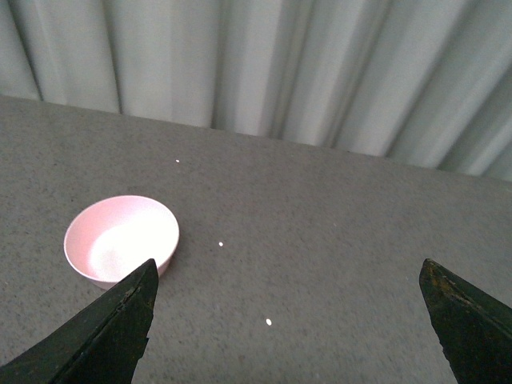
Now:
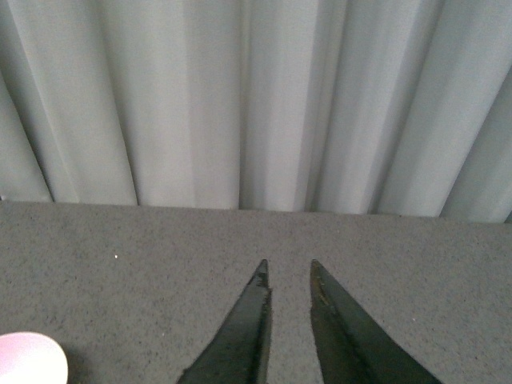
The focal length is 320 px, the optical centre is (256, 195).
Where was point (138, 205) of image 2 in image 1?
[120, 113]
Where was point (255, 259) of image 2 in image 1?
[217, 167]
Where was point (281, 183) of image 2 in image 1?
[249, 109]
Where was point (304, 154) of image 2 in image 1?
[271, 84]
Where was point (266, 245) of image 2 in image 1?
[229, 158]
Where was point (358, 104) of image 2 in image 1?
[323, 44]
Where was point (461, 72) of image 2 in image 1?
[413, 26]
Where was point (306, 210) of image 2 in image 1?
[269, 136]
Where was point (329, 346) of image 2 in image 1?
on the gripper
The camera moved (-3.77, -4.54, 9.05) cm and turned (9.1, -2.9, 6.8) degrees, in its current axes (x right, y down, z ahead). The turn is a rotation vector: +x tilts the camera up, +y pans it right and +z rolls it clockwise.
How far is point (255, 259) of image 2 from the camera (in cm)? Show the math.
Match in image 1: (217, 167)
Lens distortion: small
Corrected for the turn = (217, 167) rotated by (-9.1, 2.9, -6.8) degrees = (233, 222)
Parallax in y = 222 - 259 = -37 px
Pixels from centre = 222 - 195 = 27 px
Depth = (focal length × move down - pixels from centre × move ahead) / parallax = (320 × (-4.54) - 27 × 9.05) / (-37) = (-1452.8 - 244.35) / (-37) = -1697.15 / (-37) = 45.9 cm
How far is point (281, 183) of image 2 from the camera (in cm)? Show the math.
Match in image 1: (249, 109)
Lens distortion: small
Corrected for the turn = (249, 109) rotated by (-9.1, 2.9, -6.8) degrees = (258, 162)
Parallax in x = 258 - 281 = -23 px
Pixels from centre = 258 - 256 = 2 px
Depth = (focal length × move right - pixels from centre × move ahead) / parallax = (320 × (-3.77) - 2 × 9.05) / (-23) = (-1206.4 - 18.1) / (-23) = -1224.5 / (-23) = 53.2 cm
